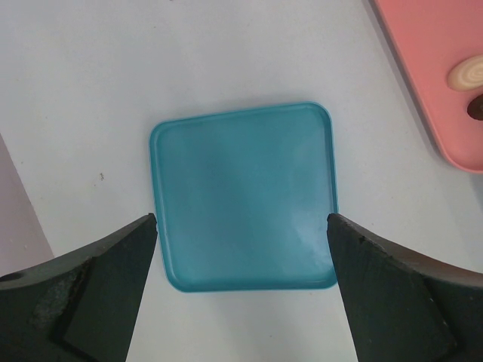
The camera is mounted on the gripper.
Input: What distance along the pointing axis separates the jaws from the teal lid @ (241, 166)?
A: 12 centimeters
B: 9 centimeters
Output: A
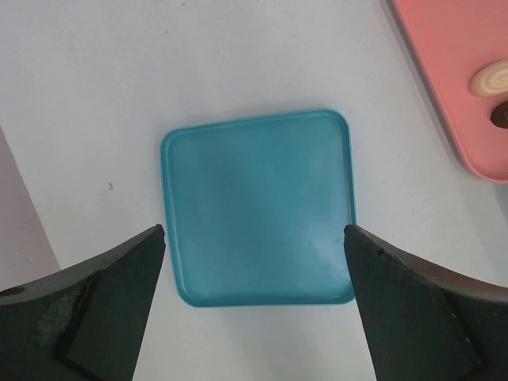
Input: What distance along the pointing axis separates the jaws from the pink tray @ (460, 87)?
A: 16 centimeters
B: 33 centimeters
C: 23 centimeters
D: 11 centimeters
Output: A
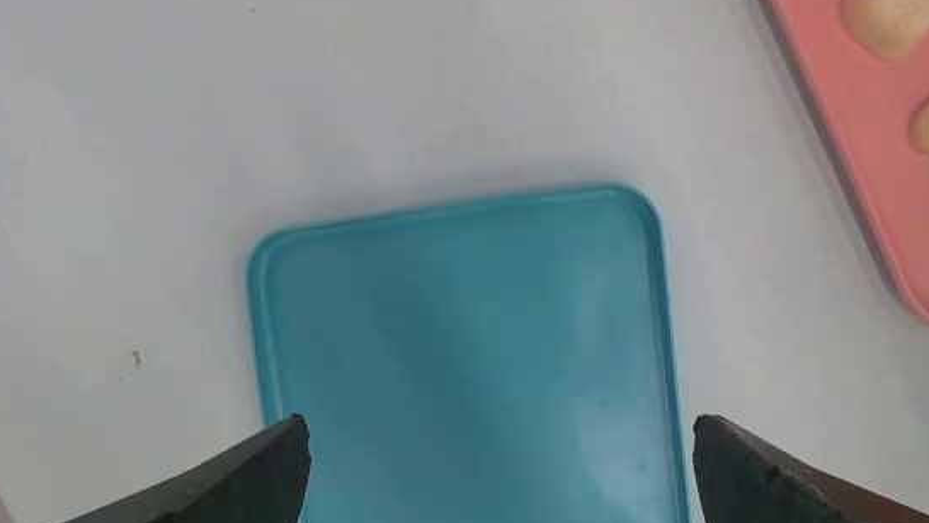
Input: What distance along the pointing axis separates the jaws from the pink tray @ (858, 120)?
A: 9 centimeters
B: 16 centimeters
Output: B
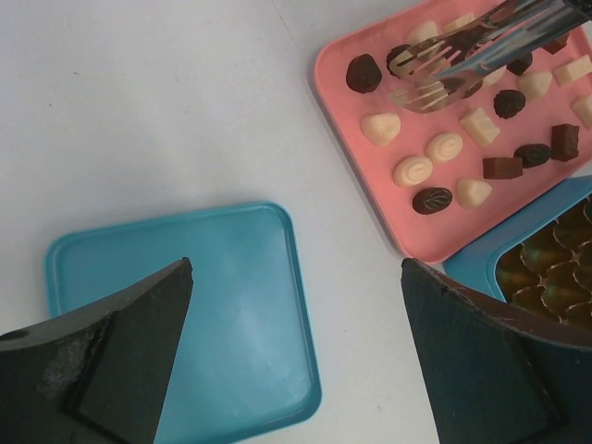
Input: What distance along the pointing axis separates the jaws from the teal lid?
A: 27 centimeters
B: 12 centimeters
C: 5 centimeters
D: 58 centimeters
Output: C
